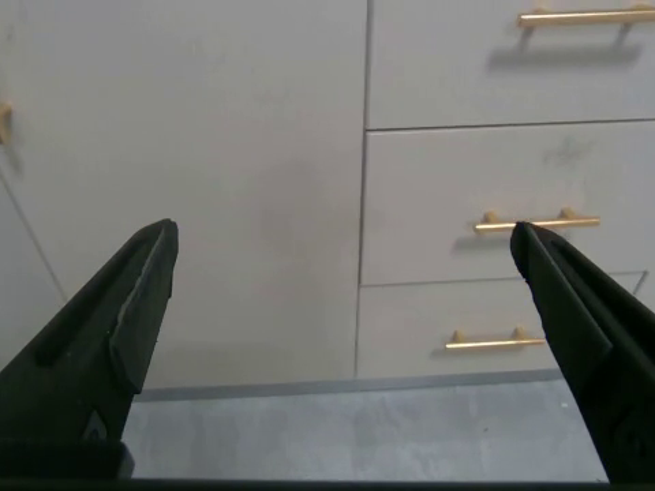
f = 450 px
Tell me the distance from the viewpoint to the drawer fronts near (535,177). I need it in m.
0.498
Which is at a greater distance from the camera, the point at (70,145) or the point at (143,33)?
point at (70,145)
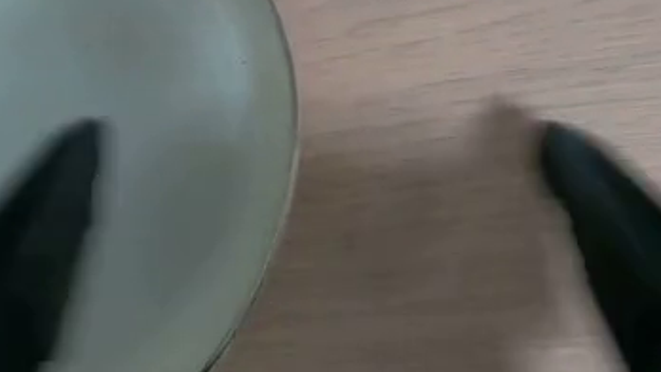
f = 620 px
Tell me the distance from the viewpoint to the point at (54,69). I need it in m.
0.163
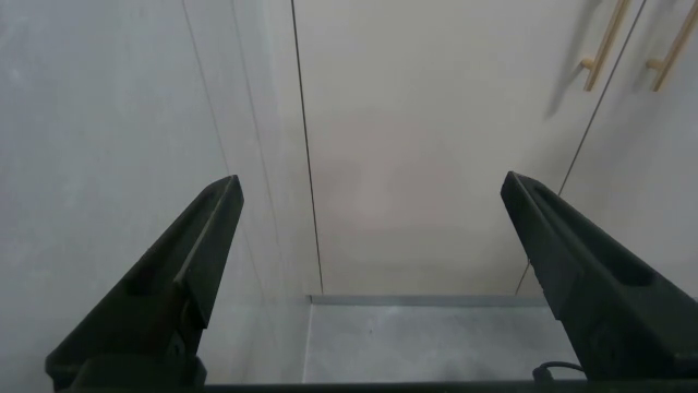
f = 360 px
Tell me the distance from the viewpoint to the point at (549,175). I need it in m.
0.535
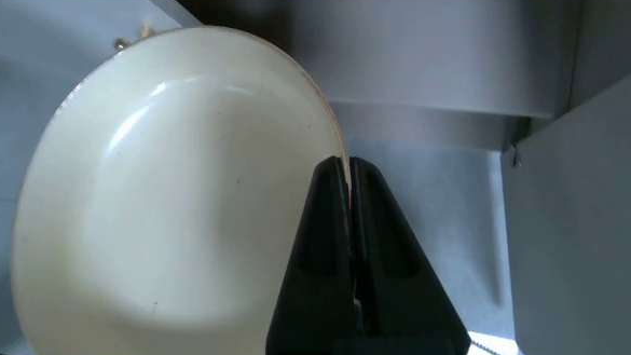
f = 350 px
Tell me the distance from the viewpoint to the point at (148,248). I need it in m.
0.179
